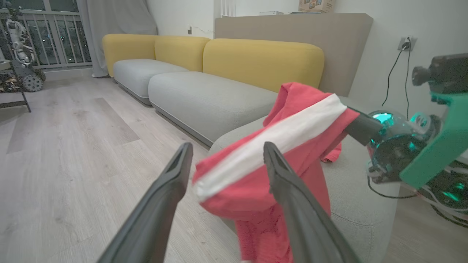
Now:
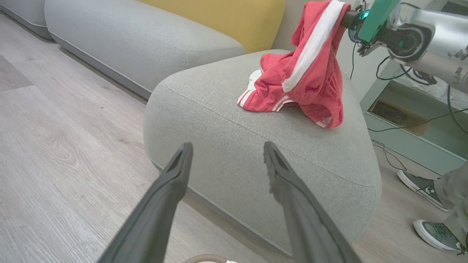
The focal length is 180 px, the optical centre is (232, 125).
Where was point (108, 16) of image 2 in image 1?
[186, 92]
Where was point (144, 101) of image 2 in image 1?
[208, 148]
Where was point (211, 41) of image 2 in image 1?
[256, 101]
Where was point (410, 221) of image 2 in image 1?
out of view
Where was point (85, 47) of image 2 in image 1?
[172, 111]
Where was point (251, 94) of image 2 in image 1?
hidden
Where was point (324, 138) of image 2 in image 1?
[327, 183]
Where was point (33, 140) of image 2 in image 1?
[139, 176]
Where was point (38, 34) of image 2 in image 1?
[143, 102]
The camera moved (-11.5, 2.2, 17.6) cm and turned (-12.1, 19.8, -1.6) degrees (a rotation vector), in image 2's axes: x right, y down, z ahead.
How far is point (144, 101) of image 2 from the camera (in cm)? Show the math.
Same point in image 1: (208, 148)
Lens distortion: small
Corrected for the turn = (208, 148) rotated by (12.1, -19.8, 1.6) degrees = (139, 108)
Shift in y = 108 - 101 = 7 px, too small to triangulate
Depth by eye ≈ 89.9 cm
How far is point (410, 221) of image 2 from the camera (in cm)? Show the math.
Same point in image 1: out of view, so can't triangulate
Depth by eye ≈ 72.6 cm
